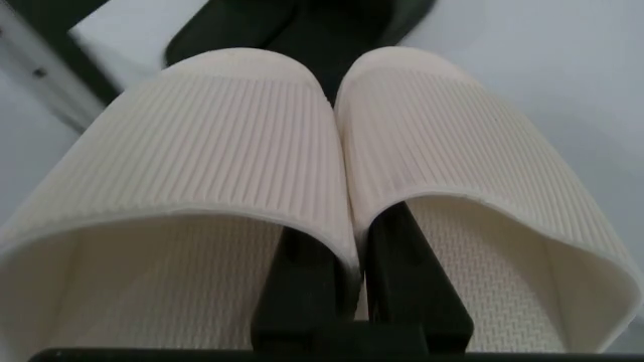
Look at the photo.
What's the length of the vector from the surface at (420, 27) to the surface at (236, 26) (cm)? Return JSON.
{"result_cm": 22.6}
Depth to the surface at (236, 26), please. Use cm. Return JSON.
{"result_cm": 37.1}
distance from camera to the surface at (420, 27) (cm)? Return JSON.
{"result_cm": 41.5}
